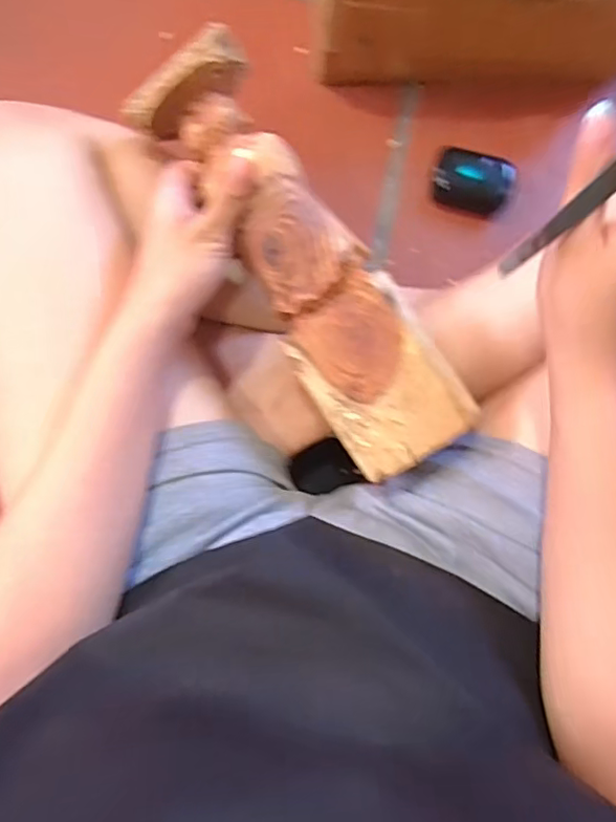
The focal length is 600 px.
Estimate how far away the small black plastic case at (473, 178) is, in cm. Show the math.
Opposite edges: (431, 172), (512, 193)
Real span ≈ 8.2 cm
Span in pixels = √((512 - 431)² + (193 - 172)²) = 84 px
Depth = focal length · real span / span in pixels = 600 · 8.2 / 84 = 58.6 cm
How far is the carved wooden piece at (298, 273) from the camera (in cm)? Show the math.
Opposite edges: (168, 61), (430, 456)
Real span ≈ 31.6 cm
Span in pixels = √((430 - 168)² + (456 - 61)²) = 474 px
Depth = focal length · real span / span in pixels = 600 · 31.6 / 474 = 40.0 cm
